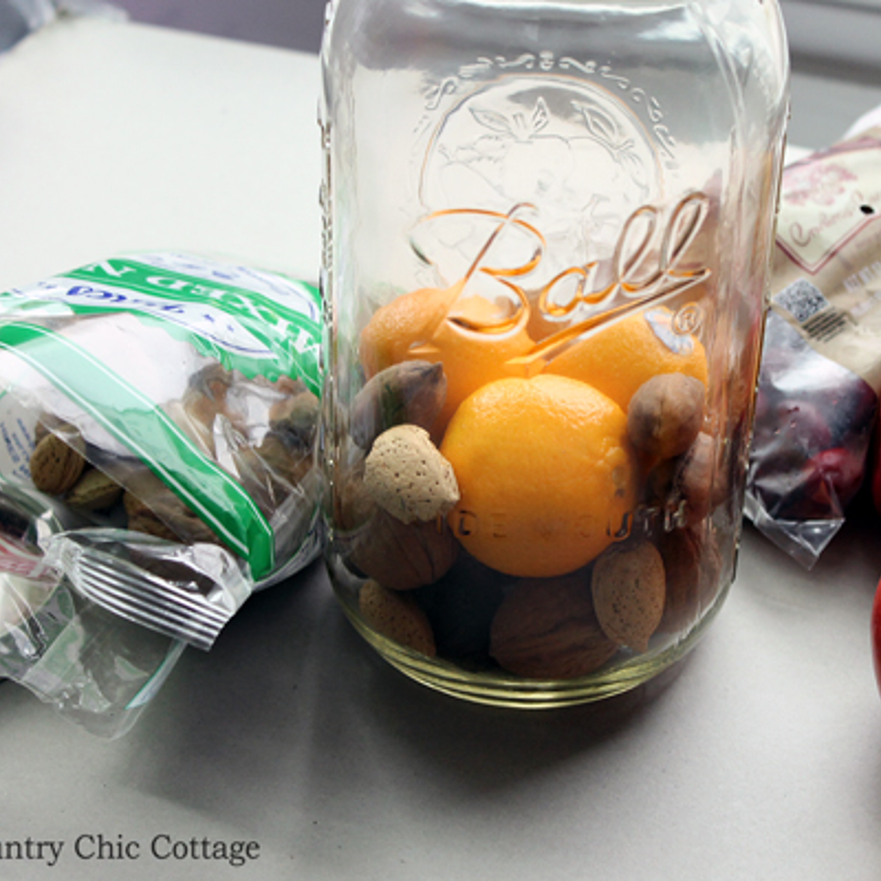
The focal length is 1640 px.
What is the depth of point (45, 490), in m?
0.46
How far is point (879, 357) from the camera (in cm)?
53.7
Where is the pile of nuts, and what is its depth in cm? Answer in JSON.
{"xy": [505, 604], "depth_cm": 41.4}
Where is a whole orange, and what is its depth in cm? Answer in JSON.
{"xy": [540, 474], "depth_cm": 40.1}
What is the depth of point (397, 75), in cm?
42.6
